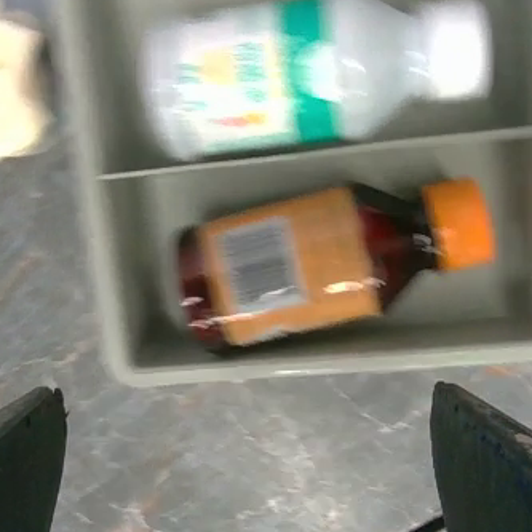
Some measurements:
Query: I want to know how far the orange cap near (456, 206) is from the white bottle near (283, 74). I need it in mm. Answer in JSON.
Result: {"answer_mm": 66}
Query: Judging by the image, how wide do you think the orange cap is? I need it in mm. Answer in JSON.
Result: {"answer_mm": 18}
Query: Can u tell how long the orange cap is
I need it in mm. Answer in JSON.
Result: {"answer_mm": 27}
